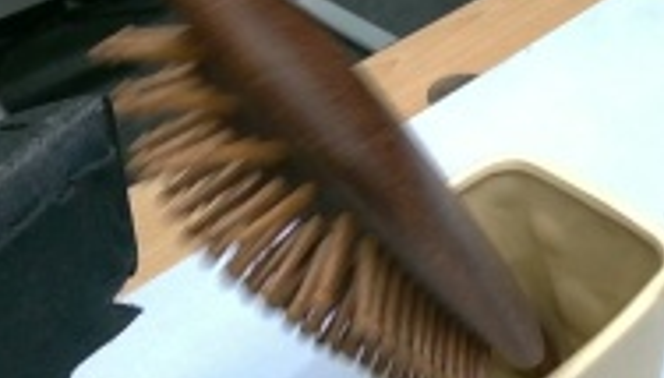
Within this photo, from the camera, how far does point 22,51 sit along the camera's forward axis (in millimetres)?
1963

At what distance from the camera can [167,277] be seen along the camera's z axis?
40.5 centimetres

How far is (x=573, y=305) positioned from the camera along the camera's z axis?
27.9 cm

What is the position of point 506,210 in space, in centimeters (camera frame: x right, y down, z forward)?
(6.3, 0.8, 27.0)

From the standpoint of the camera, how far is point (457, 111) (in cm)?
46.9

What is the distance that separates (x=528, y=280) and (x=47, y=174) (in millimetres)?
231

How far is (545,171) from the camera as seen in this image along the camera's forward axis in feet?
0.83

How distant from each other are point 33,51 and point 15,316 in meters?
2.03

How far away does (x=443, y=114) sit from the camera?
0.47 m

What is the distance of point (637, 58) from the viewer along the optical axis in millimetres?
475

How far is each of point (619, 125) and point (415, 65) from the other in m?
0.17

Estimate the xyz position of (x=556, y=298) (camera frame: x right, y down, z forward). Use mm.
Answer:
(85, 42, 285)

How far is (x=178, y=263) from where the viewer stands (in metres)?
0.41

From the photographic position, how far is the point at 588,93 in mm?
455

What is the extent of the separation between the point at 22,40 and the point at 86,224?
2082 millimetres

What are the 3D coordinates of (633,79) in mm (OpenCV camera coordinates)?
(190, -69, 459)
